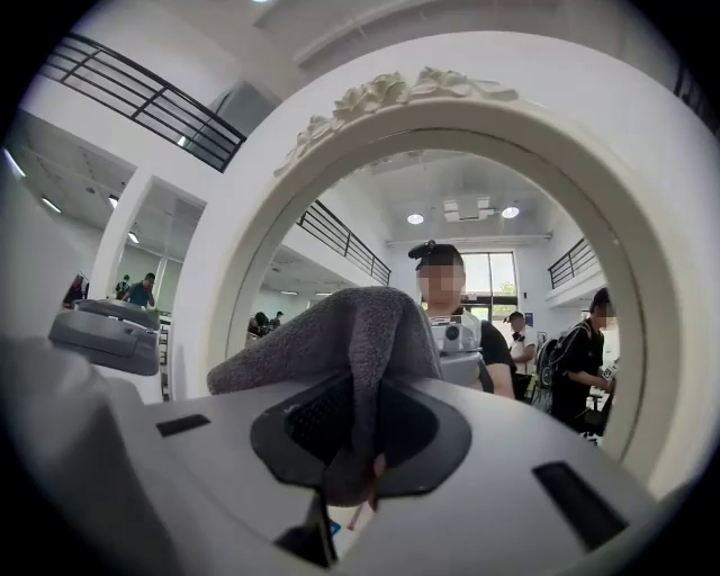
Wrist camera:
How far are point (396, 252) and the cloth at (338, 331) from each other in meters?
Approximately 6.29 m.
Point (317, 146) and the cloth at (338, 331): which one is nearer to the camera?
The cloth at (338, 331), I think.
Which one is less deep in the scene, point (357, 298) or point (432, 307)?
I'd say point (357, 298).
the depth at point (411, 356) in meters?
0.10 m, roughly.
Judging from the image, how far is point (357, 298) from point (317, 146) in meters?
Somewhere around 0.21 m.
Which of the two, point (396, 252) or point (237, 236), is further from the camera?
Point (396, 252) sits farther back.
Distance of point (309, 257) relative to point (237, 236) in meters?
I get 3.04 m.
For this image, determine the depth of point (309, 257). Measure in meters.
Depth: 3.11 m.
